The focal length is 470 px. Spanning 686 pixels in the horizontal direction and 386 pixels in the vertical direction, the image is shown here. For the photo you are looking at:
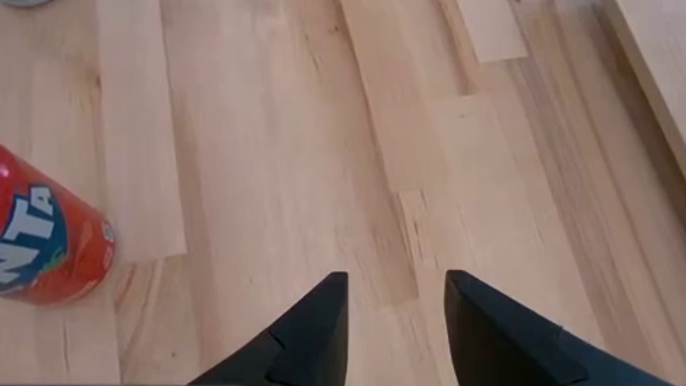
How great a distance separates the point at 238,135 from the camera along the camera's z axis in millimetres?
333

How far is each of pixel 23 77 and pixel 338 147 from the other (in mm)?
228

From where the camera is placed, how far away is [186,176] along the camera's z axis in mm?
320

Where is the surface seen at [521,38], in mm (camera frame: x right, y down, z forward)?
(143, -123, 374)

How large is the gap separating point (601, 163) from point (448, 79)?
12.8cm

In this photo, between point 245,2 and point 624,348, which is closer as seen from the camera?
point 624,348

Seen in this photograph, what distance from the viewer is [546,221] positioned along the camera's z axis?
321 millimetres

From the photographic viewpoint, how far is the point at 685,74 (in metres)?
0.314

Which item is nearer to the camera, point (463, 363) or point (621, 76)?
point (463, 363)

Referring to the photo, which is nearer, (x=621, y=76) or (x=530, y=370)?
(x=530, y=370)

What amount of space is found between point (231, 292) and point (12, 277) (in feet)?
0.376

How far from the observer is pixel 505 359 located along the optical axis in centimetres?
7.2

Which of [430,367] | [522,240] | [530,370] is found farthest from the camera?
[522,240]

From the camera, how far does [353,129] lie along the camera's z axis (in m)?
0.338

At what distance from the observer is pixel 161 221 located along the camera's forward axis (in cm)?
30.8

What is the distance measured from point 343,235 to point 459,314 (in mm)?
218

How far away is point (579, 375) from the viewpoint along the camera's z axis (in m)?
0.059

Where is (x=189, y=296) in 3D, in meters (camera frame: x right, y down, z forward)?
(-0.095, 0.064, 0.292)

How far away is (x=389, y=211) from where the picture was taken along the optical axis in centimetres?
31.8

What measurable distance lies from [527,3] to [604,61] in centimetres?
7.8

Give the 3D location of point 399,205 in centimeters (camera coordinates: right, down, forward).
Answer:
(3.9, 0.9, 32.0)

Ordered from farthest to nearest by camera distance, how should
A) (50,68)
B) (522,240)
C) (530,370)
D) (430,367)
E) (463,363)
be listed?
1. (50,68)
2. (522,240)
3. (430,367)
4. (463,363)
5. (530,370)

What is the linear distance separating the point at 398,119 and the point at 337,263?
4.52 inches
